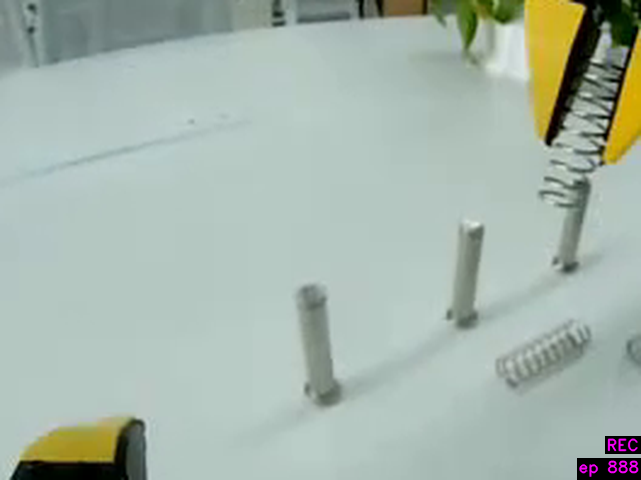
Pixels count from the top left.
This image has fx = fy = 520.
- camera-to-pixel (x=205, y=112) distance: 57.4 cm
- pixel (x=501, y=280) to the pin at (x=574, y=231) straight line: 5.2 cm
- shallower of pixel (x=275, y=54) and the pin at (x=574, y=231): The pin at (x=574, y=231)
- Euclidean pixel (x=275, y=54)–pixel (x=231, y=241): 59.6 cm
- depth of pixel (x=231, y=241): 33.9 cm
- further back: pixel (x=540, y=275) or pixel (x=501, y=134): Pixel (x=501, y=134)
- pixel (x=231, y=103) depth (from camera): 60.0 cm
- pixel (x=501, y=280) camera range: 28.8 cm
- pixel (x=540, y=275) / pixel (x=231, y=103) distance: 43.5 cm
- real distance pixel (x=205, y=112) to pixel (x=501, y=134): 33.1 cm
